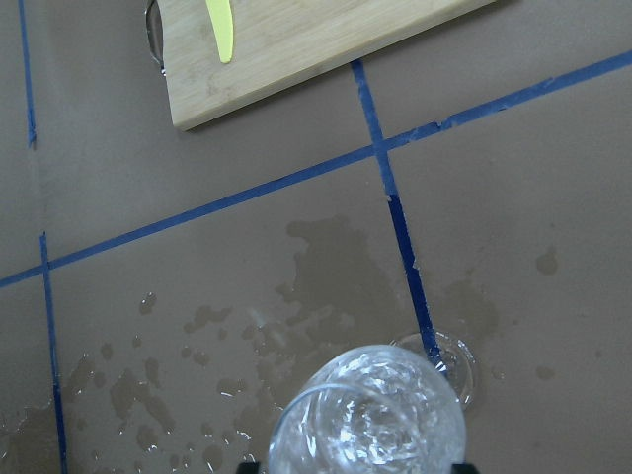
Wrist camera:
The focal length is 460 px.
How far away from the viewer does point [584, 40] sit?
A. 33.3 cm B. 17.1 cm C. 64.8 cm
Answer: A
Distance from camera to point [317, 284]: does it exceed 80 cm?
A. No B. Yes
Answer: A
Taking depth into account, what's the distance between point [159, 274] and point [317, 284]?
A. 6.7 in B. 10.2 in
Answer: A
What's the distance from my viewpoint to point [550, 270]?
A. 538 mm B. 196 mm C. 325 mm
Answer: C
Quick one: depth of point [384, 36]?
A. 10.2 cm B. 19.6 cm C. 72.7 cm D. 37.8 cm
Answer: D
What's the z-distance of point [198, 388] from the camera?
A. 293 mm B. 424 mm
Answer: B
